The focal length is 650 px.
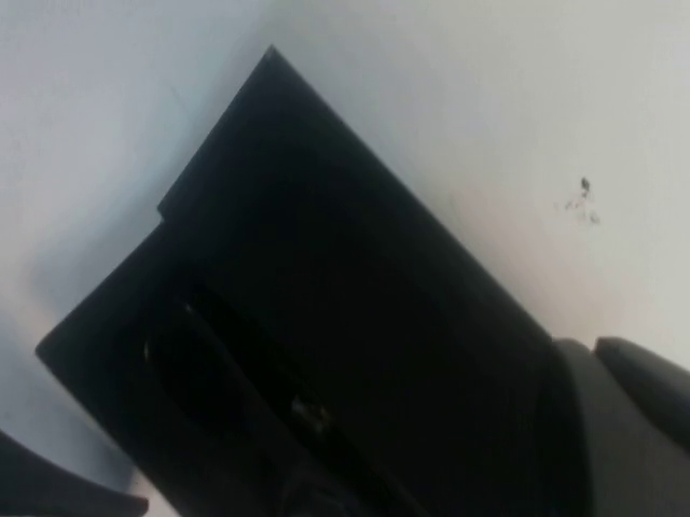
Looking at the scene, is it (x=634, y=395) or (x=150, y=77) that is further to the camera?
(x=150, y=77)

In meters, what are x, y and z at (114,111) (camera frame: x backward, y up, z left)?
(-0.295, 0.072, 0.102)

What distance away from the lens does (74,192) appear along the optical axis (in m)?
0.296

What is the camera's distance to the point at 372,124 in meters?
0.270

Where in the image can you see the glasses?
(216,388)

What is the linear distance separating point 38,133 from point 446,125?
0.185 meters

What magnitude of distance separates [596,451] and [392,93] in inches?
8.38

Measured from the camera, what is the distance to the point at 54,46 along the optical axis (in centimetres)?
30.3

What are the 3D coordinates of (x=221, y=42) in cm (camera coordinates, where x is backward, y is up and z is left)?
(-28.7, 10.0, 5.3)

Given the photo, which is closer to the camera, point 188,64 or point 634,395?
point 634,395

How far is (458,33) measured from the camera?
268 mm

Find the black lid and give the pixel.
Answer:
(345, 280)

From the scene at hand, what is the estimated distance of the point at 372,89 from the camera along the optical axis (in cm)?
27.2

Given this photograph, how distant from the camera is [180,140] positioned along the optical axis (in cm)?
28.7

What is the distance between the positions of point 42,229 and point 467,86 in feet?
0.644

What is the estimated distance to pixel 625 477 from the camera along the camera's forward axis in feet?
0.244

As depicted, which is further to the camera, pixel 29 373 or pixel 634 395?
pixel 29 373

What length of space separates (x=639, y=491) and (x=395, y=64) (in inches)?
8.98

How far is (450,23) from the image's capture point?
269mm
